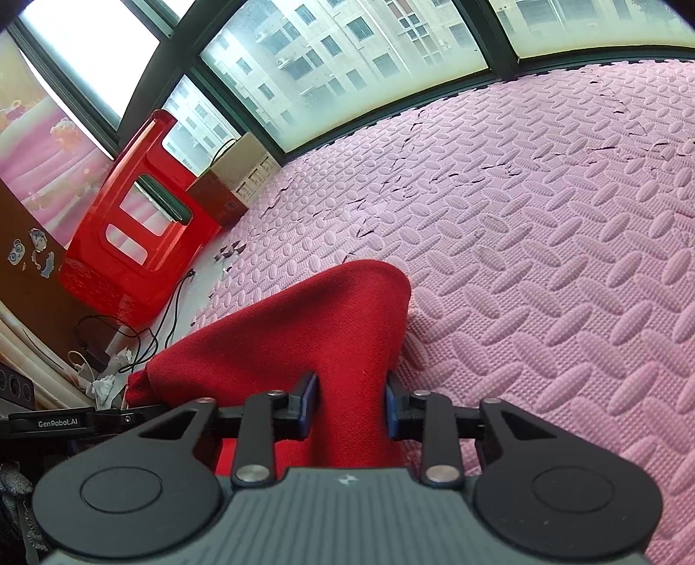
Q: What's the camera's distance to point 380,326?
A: Maybe 0.141 metres.
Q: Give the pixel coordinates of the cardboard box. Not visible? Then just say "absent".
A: 236,173
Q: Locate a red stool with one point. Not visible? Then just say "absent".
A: 130,226
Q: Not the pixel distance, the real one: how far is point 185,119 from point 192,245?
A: Somewhere around 0.412 metres.
